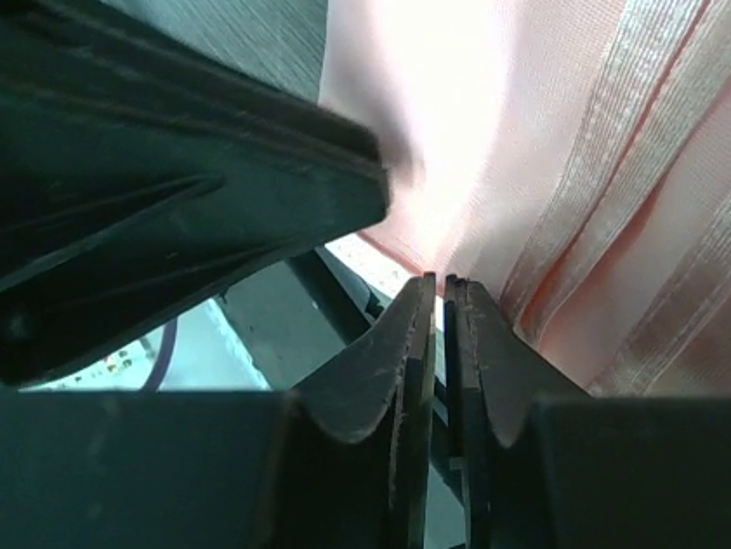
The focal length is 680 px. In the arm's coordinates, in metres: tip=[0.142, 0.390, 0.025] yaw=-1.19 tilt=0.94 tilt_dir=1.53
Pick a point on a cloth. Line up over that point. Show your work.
Cloth: at (669, 54)
Going straight down, the gripper lands at: (444, 295)
Gap right in the image ≈ 0.045 m
Gap up in the image ≈ 0.065 m
Image right, in the arm's axes = (cos(yaw), sin(yaw)) = (cos(-1.19), sin(-1.19)) = (0.372, -0.928)
Image up, in the arm's axes = (-sin(yaw), cos(yaw)) = (0.928, 0.372)
Move = gap right × image right + gap up × image up = 0.045 × (0.372, -0.928) + 0.065 × (0.928, 0.372) = (0.077, -0.018) m
Target = tip + move = (0.142, 0.390) + (0.077, -0.018) = (0.219, 0.372) m
Length of the move = √(0.077² + (-0.018)²) = 0.079 m
Lined up before the move (within 0.02 m)? 0.079 ≥ 0.02, so no
